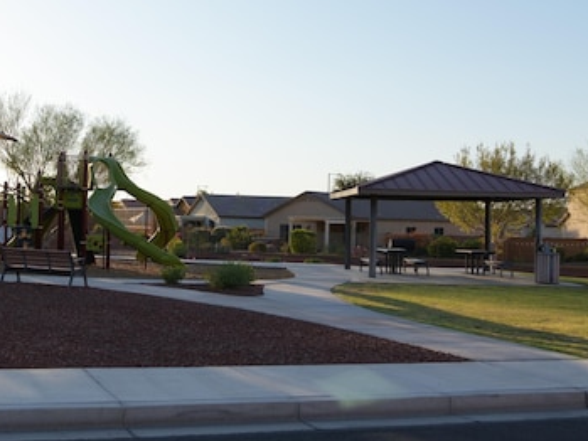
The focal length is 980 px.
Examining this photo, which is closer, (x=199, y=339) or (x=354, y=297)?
(x=199, y=339)

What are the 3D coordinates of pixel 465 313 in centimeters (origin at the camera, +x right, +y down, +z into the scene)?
(332, 180, 1895)

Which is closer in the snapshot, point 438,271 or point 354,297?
point 354,297

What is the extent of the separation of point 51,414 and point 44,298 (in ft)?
28.1

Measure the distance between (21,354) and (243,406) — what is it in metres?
3.48

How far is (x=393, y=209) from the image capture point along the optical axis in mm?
70518

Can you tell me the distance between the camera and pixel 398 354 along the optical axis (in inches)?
493

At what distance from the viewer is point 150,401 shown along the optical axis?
889cm

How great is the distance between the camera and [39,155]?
158 ft

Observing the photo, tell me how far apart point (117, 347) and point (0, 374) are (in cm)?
222

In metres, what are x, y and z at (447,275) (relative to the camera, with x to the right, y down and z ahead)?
(5.25, 1.87, 33.56)

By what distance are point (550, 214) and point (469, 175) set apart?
2664 centimetres

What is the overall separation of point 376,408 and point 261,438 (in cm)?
157

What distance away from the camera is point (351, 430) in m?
8.70

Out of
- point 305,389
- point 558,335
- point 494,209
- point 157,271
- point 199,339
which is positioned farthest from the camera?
point 494,209

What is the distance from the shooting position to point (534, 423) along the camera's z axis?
30.6ft

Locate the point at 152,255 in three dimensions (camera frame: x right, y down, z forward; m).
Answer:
(-3.74, 0.91, 25.75)

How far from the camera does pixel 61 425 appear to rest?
8329mm

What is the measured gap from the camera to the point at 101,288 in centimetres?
1931

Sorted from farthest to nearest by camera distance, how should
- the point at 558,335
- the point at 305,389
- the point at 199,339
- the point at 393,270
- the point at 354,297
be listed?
1. the point at 393,270
2. the point at 354,297
3. the point at 558,335
4. the point at 199,339
5. the point at 305,389

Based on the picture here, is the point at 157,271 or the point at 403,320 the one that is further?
the point at 157,271

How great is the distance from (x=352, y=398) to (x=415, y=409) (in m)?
0.62

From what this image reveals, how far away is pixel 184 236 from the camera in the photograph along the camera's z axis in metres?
53.9
